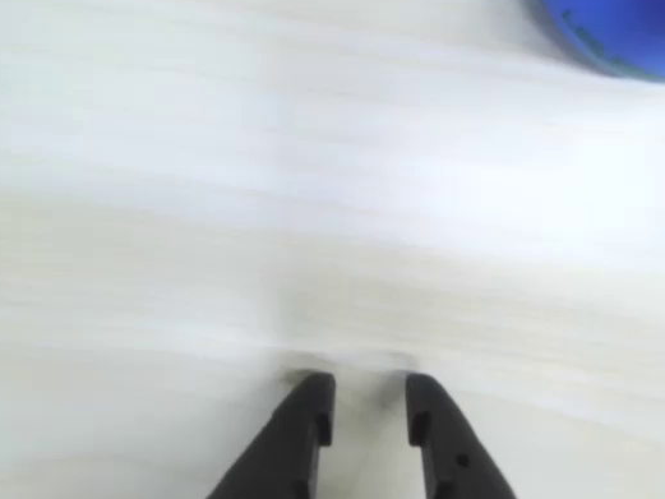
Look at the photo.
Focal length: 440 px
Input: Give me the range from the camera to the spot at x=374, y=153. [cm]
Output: 13.1cm.
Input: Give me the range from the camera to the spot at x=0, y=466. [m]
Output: 0.125m.
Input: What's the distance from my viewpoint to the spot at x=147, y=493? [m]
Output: 0.128m.
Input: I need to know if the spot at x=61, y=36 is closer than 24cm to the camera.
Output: Yes.
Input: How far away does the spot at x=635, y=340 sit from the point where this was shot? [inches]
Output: 5.4in.
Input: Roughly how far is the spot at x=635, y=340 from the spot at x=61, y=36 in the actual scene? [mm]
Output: 190mm.
